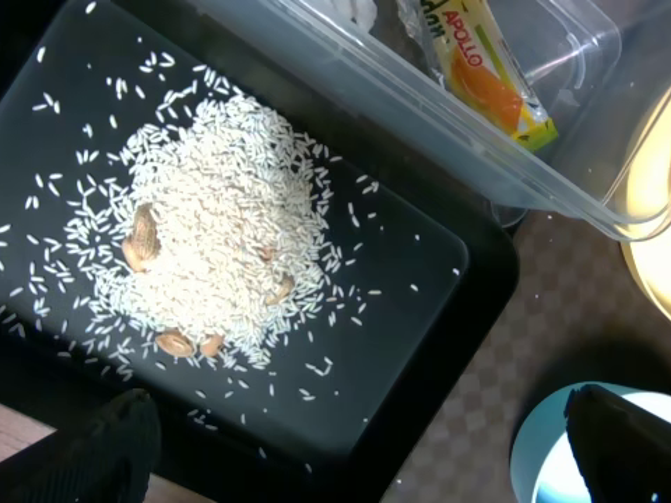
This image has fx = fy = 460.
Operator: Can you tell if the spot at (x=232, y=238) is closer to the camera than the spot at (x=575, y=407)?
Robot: no
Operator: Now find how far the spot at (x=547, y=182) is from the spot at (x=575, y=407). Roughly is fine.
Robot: 10 centimeters
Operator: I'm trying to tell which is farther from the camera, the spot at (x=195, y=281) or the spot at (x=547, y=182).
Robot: the spot at (x=195, y=281)
